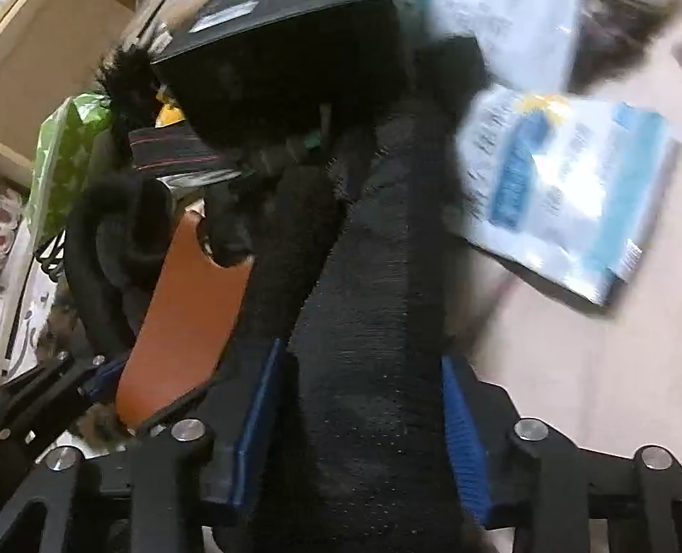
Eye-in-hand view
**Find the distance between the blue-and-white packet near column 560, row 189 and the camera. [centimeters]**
12.1 cm

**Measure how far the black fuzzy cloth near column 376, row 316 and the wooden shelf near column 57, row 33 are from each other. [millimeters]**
1187 mm

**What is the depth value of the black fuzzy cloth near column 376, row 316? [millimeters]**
113 mm

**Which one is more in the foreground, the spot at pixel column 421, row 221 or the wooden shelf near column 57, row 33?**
the spot at pixel column 421, row 221

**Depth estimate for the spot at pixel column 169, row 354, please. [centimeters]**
17.4 cm

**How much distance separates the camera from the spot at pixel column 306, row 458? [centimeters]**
9.8 cm

